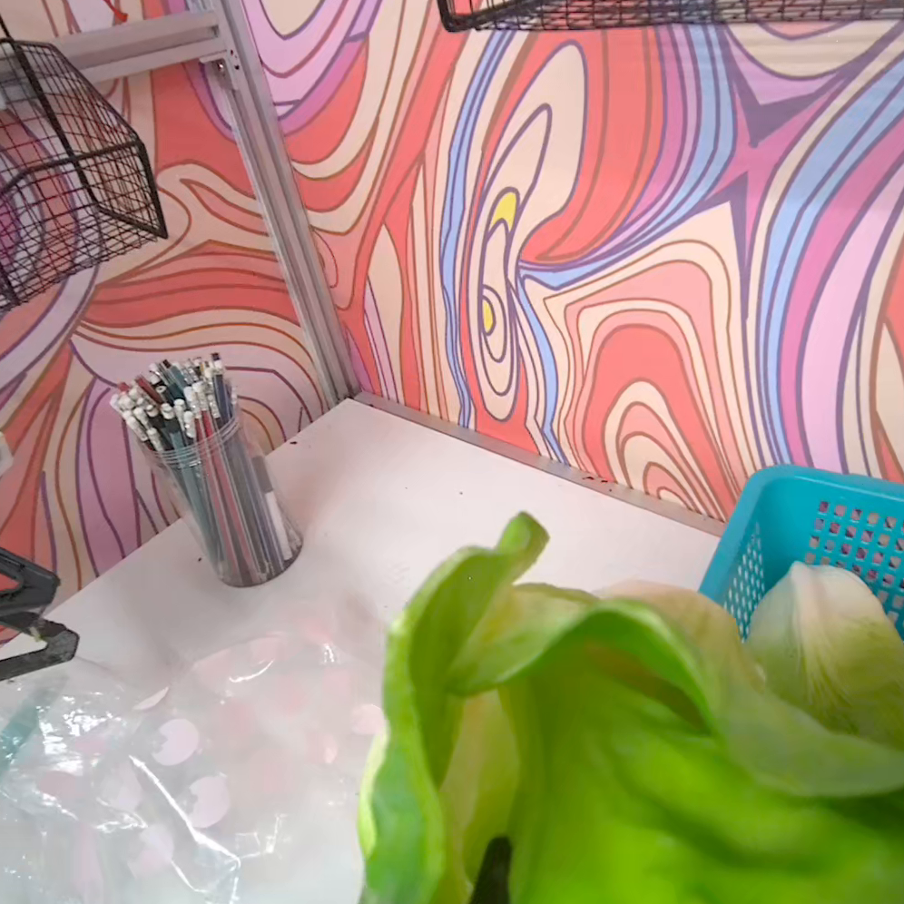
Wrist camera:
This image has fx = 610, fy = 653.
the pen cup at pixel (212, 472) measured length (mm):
144
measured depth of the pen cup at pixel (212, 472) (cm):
50.5
